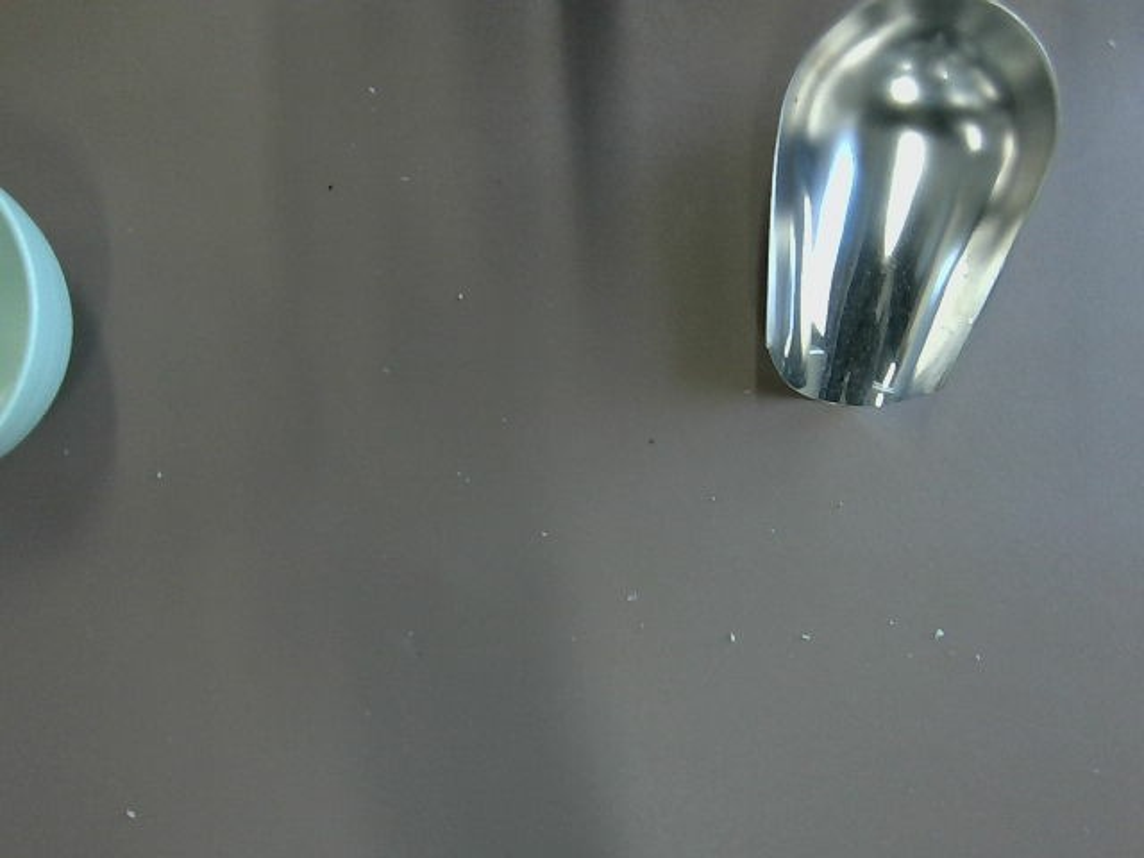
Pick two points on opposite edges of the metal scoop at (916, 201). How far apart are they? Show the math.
Real size ≈ 9.3 cm
Edge pixels: (772, 191), (1029, 210)
Apparent size = √((1029 - 772)² + (210 - 191)²) = 258 px
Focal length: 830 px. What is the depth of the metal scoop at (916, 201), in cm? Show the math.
Depth = focal length · real size / apparent size = 830 · 9.3 / 258 = 29.9 cm
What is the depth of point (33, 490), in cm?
34.4
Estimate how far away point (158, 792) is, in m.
0.338
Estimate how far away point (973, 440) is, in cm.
33.3
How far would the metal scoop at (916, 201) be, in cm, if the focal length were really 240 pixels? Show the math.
Depth = focal length · real size / apparent size = 240 · 9.3 / 258 = 8.7 cm
